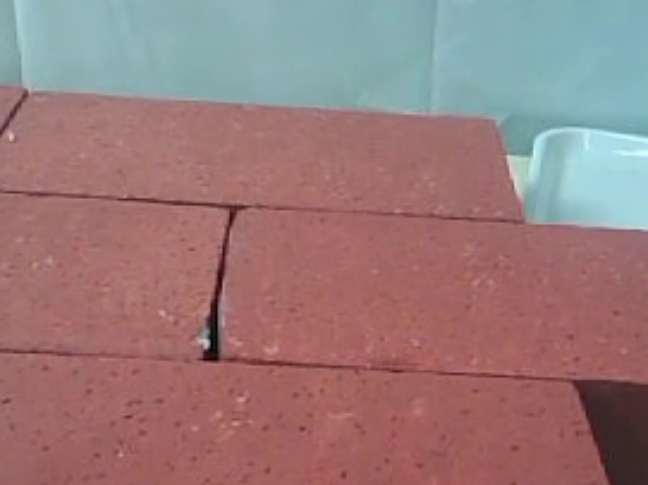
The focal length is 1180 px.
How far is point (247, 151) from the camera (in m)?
0.55
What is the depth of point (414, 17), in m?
0.70
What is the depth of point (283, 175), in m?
0.53
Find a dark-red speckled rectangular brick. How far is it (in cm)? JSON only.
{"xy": [70, 144], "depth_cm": 54.6}
